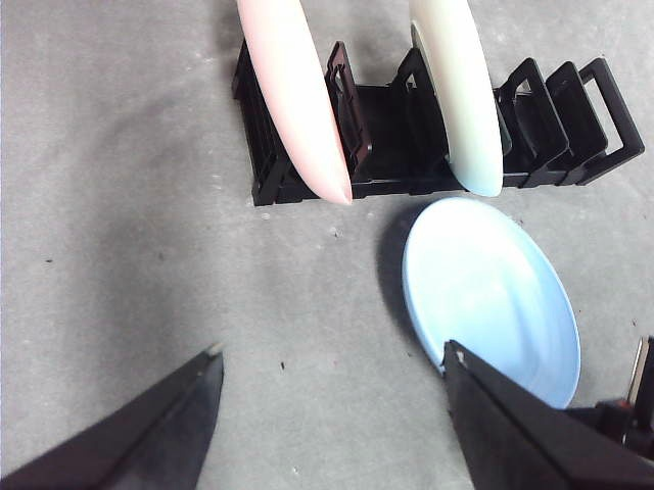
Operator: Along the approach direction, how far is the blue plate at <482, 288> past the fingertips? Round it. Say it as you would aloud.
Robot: twelve inches
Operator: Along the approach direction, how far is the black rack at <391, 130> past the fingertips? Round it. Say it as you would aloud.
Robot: fifteen inches
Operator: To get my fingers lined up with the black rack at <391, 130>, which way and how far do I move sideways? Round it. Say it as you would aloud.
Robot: right by two inches
